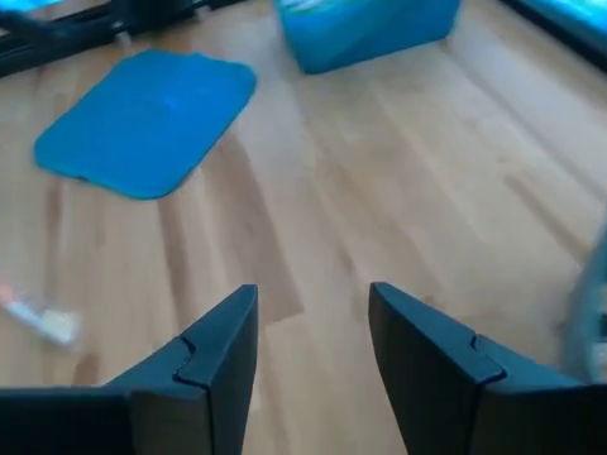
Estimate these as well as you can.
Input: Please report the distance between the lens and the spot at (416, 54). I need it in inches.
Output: 16.7 in
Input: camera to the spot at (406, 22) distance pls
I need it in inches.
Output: 16.0 in
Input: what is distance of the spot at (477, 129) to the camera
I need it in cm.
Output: 35.3 cm
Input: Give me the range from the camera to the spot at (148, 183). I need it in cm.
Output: 36.0 cm
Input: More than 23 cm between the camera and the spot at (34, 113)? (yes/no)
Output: Yes
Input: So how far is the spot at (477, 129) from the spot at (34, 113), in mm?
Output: 465 mm
